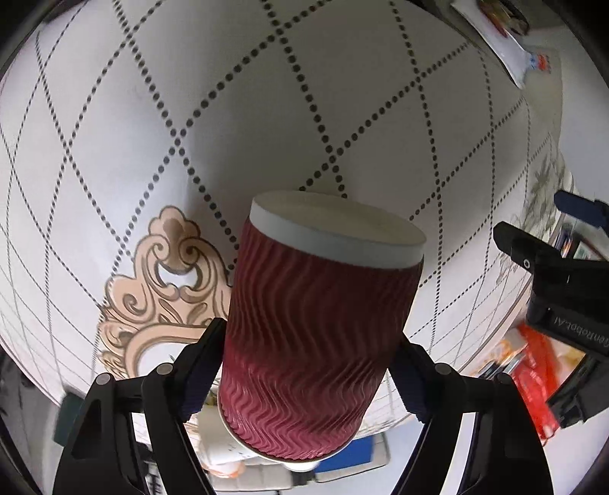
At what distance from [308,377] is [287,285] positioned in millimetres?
32

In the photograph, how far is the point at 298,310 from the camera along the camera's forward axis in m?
0.07

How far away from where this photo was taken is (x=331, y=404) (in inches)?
2.92

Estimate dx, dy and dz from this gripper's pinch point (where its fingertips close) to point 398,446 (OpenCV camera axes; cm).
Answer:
(46.6, 87.4, 67.5)

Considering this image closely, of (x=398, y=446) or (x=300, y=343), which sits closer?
(x=300, y=343)

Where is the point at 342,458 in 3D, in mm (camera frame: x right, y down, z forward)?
(190, 940, 800)

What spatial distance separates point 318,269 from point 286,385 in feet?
0.14

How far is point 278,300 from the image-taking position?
69 millimetres

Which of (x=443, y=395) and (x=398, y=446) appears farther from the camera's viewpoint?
(x=398, y=446)

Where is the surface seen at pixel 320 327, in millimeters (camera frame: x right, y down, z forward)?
(5, 20, 68)

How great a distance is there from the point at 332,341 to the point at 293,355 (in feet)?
0.04

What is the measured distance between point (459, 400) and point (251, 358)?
70mm

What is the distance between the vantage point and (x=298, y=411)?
0.07m

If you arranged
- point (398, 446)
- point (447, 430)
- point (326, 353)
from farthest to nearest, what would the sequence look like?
point (398, 446) → point (326, 353) → point (447, 430)

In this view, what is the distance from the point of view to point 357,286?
0.216ft

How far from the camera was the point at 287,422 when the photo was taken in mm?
75

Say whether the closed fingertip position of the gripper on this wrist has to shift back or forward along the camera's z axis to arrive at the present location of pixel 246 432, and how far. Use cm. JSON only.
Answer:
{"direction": "back", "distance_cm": 4.7}

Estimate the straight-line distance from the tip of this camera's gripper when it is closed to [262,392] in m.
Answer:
0.06

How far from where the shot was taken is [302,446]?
78mm

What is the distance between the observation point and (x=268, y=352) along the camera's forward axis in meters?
0.07

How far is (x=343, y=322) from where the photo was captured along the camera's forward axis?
0.07 metres

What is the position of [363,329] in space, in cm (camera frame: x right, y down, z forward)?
(1.9, 2.2, 6.9)

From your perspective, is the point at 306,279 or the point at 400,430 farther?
the point at 400,430

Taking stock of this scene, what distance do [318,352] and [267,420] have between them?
3.9cm

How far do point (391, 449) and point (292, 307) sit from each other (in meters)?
1.30

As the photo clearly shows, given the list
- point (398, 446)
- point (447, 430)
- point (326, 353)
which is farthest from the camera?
point (398, 446)

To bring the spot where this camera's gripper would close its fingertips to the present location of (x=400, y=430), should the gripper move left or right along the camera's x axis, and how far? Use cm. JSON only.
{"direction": "right", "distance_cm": 47.0}
